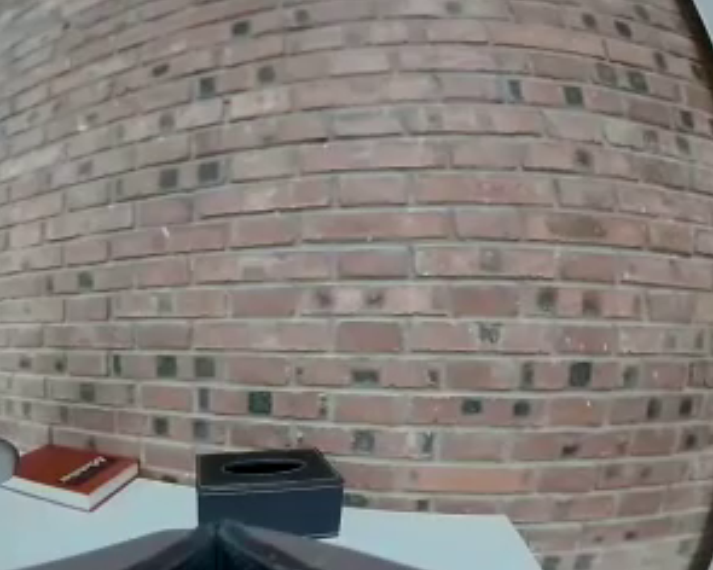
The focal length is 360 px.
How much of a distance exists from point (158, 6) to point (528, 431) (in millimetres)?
1067

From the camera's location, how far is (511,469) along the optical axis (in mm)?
588

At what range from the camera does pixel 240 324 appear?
1.914 feet

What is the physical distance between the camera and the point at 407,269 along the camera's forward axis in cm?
60.2

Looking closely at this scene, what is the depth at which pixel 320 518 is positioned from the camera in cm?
44.3

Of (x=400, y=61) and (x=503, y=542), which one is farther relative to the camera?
(x=400, y=61)

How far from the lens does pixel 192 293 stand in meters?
0.58

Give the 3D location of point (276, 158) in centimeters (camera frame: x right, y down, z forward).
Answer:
(-12.5, -21.7, 60.5)

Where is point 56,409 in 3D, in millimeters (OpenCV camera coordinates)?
(-606, 250, 550)

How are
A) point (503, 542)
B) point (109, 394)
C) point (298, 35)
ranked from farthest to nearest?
point (298, 35) > point (109, 394) > point (503, 542)

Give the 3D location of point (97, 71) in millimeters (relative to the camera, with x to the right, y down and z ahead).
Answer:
(-499, -485, 603)

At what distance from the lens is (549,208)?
62.1cm

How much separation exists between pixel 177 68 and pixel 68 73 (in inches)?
11.15

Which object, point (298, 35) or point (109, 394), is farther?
point (298, 35)

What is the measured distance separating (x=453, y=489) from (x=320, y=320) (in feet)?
1.19

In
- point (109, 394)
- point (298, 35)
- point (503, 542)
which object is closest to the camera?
point (503, 542)

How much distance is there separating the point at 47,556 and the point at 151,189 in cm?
62.7

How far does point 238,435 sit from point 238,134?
532mm

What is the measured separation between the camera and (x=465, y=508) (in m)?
0.58

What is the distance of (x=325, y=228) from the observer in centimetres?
60.0

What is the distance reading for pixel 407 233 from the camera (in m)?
0.61

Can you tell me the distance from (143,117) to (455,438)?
80.2 centimetres
